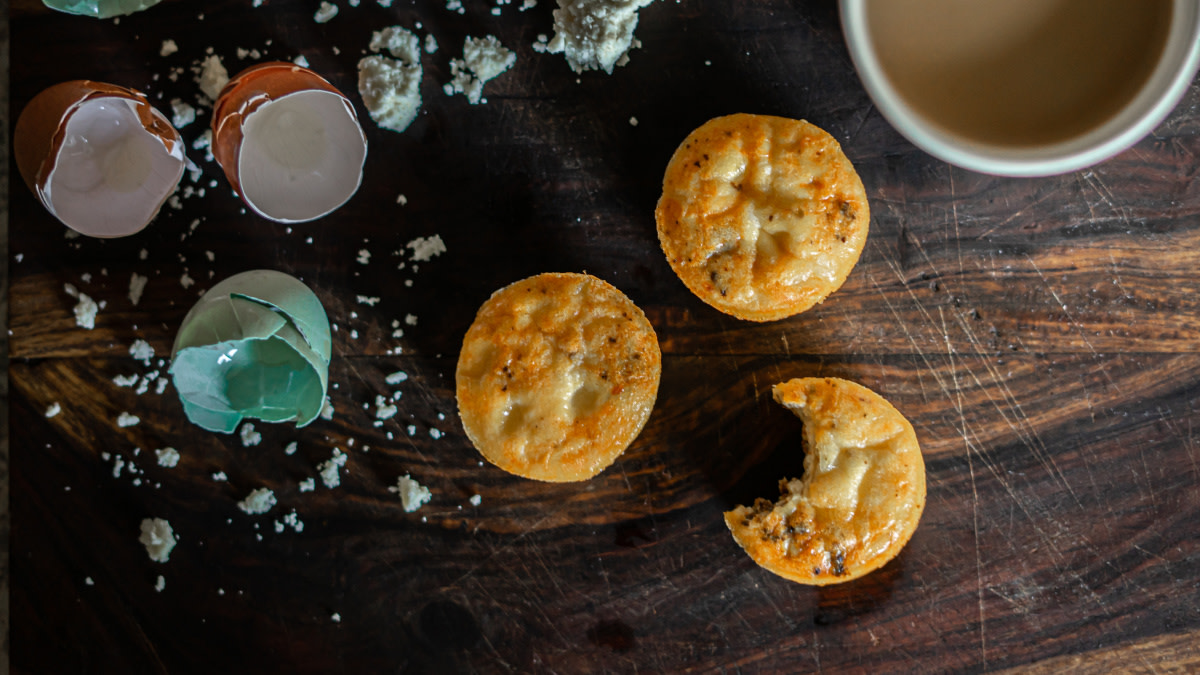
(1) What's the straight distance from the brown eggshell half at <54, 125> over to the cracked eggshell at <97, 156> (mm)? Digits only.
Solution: 14
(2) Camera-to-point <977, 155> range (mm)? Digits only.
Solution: 251
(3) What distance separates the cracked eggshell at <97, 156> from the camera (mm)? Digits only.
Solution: 281
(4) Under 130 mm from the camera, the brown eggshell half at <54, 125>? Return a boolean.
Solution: False
